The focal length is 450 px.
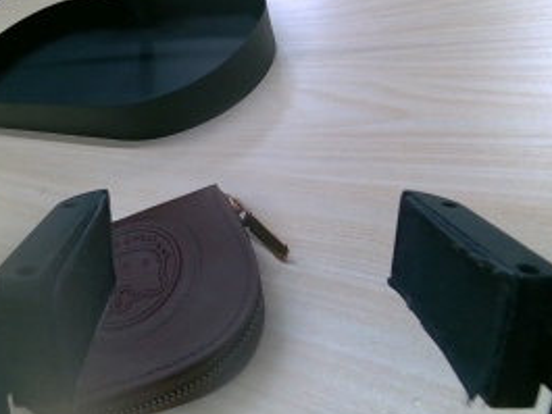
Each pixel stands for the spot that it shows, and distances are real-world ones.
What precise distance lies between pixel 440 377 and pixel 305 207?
9.1 centimetres

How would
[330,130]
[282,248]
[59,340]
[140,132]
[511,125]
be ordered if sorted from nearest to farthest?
[59,340] < [282,248] < [511,125] < [330,130] < [140,132]

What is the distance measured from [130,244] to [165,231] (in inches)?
0.65

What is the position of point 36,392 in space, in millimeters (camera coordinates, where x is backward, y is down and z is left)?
(-69, 30, 38)

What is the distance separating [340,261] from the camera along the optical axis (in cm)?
19.7

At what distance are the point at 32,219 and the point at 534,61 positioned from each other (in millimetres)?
291

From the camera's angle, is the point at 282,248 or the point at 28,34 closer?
the point at 282,248

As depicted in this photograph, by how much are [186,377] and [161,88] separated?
0.223 meters

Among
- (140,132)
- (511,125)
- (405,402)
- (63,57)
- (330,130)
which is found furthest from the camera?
(63,57)

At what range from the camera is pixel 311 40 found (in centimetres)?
31.3

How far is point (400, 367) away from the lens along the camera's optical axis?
16.5 centimetres

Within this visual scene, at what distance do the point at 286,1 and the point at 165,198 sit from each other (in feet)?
0.687

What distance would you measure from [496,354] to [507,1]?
280mm

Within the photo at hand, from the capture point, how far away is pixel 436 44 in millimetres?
276

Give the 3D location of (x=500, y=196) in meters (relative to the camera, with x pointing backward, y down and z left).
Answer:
(-0.201, -0.005, -0.092)

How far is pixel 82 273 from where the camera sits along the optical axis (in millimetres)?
77

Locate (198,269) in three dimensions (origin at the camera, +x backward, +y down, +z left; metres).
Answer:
(-0.177, 0.025, 0.031)

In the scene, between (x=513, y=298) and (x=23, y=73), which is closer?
(x=513, y=298)

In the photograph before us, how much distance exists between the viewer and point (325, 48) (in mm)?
301

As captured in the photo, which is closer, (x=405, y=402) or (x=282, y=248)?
(x=405, y=402)

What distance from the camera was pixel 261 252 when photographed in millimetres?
207

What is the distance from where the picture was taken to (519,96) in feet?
0.770

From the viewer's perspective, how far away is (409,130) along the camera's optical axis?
0.237 meters
